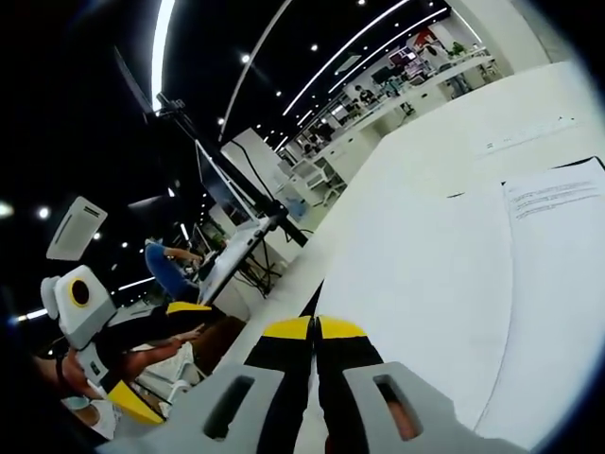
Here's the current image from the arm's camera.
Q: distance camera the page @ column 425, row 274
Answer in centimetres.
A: 18.8 centimetres
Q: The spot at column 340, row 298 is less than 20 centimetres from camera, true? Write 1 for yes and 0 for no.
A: 0
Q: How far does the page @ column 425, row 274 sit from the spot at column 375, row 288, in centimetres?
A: 6.9 centimetres
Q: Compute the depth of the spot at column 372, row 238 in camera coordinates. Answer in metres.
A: 0.328 metres
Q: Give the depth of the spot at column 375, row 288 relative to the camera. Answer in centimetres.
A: 23.6 centimetres
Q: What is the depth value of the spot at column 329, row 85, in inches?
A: 178.8 inches
